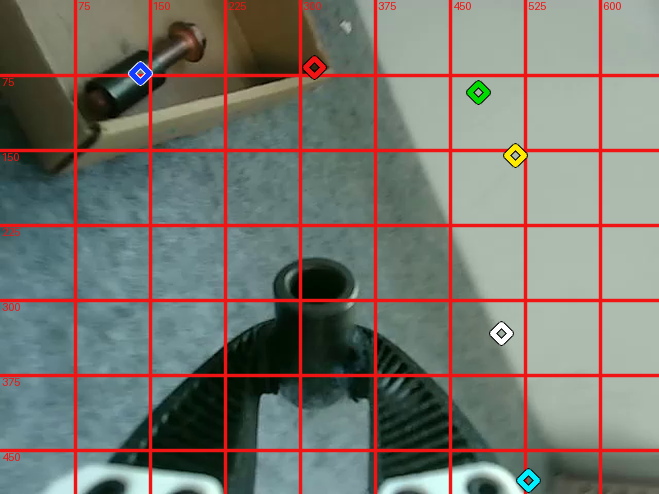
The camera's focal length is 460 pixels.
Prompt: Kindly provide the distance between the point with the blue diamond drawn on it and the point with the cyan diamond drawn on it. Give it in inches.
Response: 18

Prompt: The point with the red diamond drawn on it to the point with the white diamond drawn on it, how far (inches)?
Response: 13

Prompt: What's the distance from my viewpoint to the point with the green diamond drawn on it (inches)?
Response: 15

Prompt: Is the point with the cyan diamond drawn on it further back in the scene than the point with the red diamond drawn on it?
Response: yes

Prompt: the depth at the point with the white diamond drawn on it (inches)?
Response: 18

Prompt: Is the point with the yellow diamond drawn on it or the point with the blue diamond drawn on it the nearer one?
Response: point with the blue diamond drawn on it

